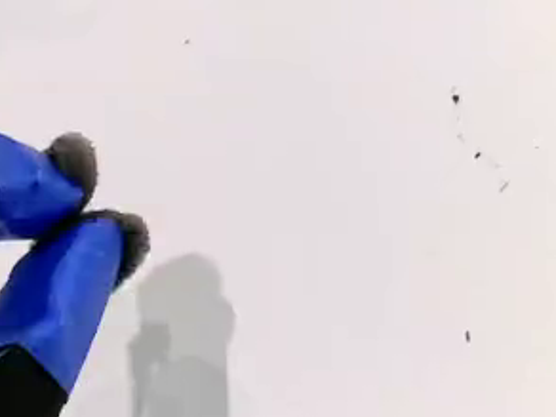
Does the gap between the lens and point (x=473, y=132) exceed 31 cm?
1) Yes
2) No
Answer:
2) No
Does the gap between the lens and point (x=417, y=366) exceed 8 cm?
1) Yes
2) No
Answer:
1) Yes
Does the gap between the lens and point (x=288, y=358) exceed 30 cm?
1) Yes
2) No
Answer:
2) No
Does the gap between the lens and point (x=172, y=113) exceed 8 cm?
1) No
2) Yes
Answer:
2) Yes
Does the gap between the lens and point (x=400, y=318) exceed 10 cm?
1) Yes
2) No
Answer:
1) Yes
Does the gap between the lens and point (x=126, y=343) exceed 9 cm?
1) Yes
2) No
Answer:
1) Yes
